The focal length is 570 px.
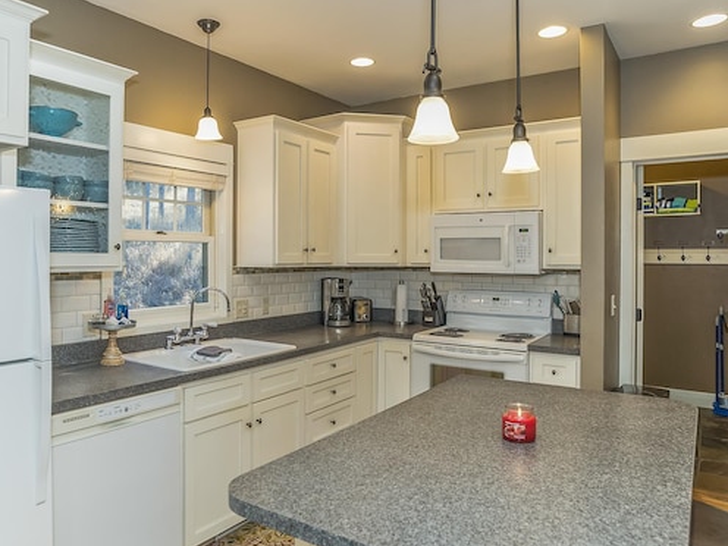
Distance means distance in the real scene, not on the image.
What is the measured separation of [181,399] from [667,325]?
16.1 ft

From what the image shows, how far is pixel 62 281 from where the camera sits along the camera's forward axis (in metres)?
2.57

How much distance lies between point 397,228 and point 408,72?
108 cm

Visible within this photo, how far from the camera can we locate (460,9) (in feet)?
9.46

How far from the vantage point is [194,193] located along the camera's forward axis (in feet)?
11.2

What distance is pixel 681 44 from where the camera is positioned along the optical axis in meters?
3.45

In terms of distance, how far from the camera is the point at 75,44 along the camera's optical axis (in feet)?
8.61

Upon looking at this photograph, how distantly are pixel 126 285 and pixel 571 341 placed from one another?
264 cm

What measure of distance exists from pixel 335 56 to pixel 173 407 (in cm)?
233

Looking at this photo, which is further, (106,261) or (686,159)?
(686,159)

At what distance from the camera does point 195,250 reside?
134 inches

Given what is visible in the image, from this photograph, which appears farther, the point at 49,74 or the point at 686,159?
the point at 686,159

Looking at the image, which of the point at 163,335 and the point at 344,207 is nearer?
the point at 163,335

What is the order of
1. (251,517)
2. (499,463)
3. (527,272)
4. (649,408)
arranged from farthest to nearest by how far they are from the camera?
1. (527,272)
2. (649,408)
3. (499,463)
4. (251,517)

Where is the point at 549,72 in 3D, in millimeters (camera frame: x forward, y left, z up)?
(3921, -1263, 1371)

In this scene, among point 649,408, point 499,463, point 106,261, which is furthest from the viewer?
point 106,261

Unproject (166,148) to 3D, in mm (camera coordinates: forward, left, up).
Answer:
(3046, 1091, 685)

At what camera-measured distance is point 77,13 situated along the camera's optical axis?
2.63 meters

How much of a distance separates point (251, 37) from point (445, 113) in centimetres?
188

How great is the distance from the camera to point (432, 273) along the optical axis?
4371 mm

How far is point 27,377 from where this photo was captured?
186 centimetres

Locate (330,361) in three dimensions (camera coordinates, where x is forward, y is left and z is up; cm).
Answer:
(349, 21, -55)

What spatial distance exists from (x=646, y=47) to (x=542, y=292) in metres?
1.65
